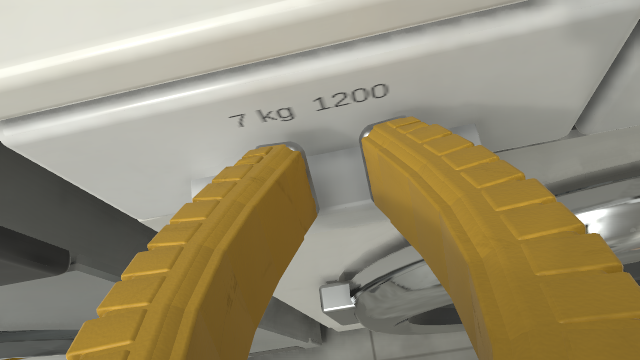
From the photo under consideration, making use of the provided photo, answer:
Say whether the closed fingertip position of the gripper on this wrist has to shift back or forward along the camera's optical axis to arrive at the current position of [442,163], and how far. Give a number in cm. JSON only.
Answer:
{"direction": "back", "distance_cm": 4.5}

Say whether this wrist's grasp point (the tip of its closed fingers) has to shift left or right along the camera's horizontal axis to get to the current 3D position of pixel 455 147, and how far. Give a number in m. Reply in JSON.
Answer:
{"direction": "right", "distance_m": 0.029}

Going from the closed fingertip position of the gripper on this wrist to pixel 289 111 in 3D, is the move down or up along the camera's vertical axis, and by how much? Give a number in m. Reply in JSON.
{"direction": "up", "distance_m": 0.021}

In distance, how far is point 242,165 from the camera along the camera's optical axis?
0.151 m

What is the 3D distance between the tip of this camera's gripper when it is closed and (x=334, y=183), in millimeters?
30

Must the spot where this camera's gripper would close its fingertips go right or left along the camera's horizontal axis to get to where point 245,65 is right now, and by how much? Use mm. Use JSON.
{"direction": "left", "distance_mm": 30}

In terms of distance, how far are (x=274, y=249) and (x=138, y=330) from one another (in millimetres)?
54

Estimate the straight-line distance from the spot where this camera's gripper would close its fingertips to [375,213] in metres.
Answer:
0.040

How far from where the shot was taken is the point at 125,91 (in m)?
0.152

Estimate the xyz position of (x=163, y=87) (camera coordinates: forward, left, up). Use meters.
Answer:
(0.158, 0.050, 0.030)

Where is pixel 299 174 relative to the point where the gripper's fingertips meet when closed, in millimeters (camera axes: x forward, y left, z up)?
(-10, 13, -1)

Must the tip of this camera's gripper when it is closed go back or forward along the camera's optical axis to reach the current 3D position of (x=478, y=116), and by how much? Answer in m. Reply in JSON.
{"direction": "forward", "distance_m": 0.023}

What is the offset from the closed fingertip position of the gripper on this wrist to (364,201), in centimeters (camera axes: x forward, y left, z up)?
(2.4, -1.1, -1.1)

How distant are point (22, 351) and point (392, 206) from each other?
36.4 cm

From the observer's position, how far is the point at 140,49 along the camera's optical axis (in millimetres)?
136

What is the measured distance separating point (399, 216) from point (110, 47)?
0.308ft

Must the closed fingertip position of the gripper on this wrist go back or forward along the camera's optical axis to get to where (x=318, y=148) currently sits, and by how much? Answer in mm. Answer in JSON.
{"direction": "forward", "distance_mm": 30}

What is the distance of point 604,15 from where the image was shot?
14.4cm

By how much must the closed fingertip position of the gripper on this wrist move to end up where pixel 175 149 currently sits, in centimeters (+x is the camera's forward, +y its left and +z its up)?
(1.5, 6.0, 0.9)

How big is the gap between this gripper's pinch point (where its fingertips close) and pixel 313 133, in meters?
0.025
